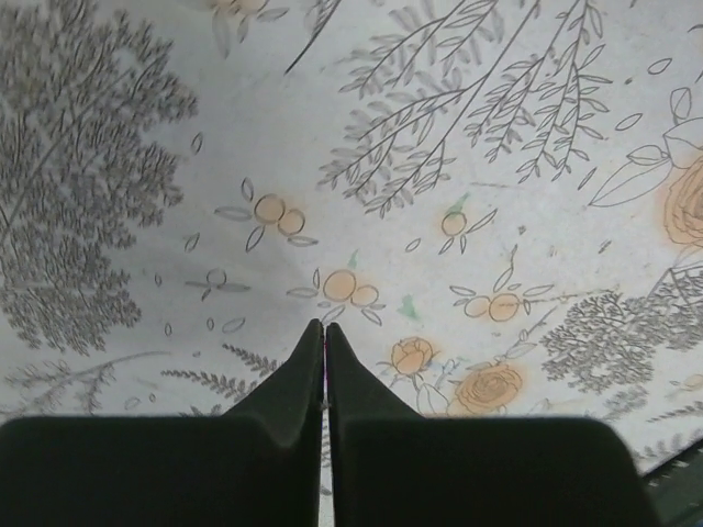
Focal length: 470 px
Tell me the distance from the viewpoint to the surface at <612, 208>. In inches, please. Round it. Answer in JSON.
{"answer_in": 6}

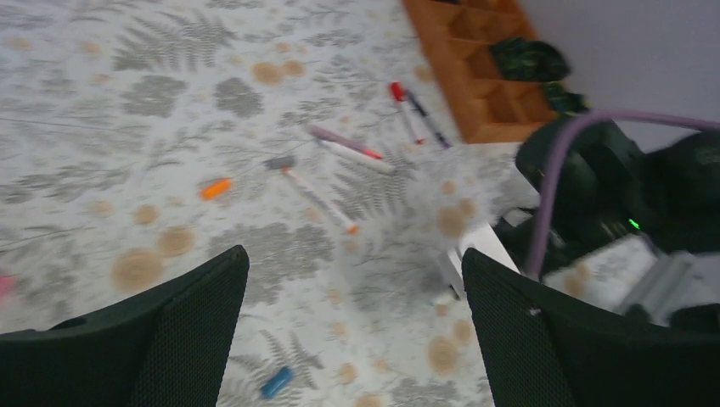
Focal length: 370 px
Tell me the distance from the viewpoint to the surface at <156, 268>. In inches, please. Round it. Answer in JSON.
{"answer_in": 13}

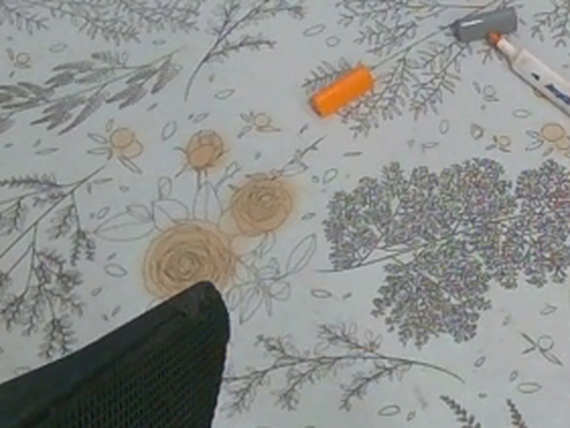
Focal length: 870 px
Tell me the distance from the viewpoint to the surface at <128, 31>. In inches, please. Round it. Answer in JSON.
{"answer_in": 18}

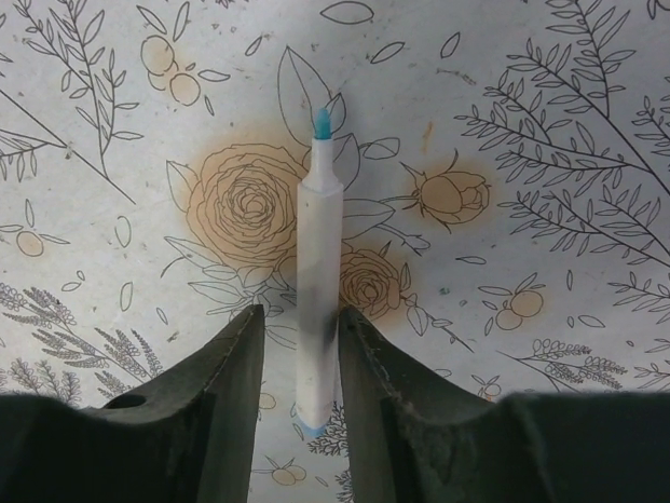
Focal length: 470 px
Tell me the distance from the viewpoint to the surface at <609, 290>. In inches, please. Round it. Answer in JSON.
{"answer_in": 6}

